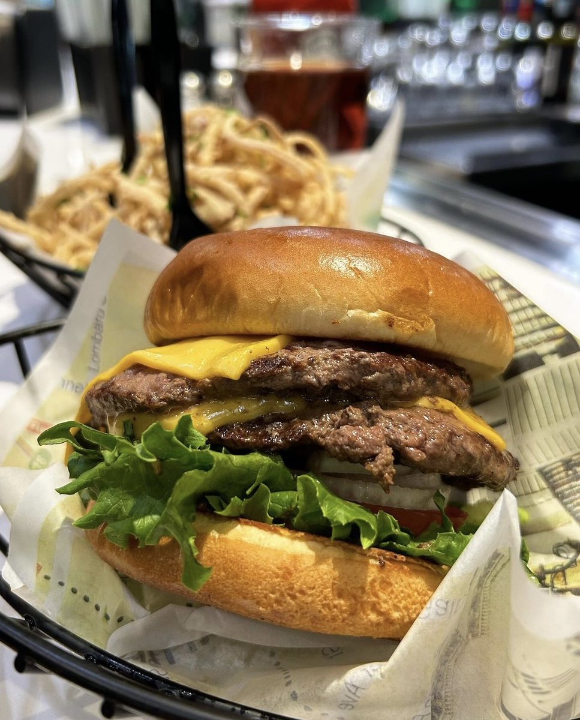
Operator: For this image, is the frilly lettuce less than 20 centimetres away from the camera?
Robot: No.
Operator: Depth estimate for the bottom bun near [288, 576], please. Use centimetres. Answer in a sentence.
Robot: The range from the camera to the bottom bun near [288, 576] is 25.2 centimetres.
Operator: What is the distance between the beef patty near [331, 408] and the top bun near [328, 293], measured point to point in centimetres? Answer in a sentence.
Robot: Between the beef patty near [331, 408] and the top bun near [328, 293], the distance is 3.2 centimetres.
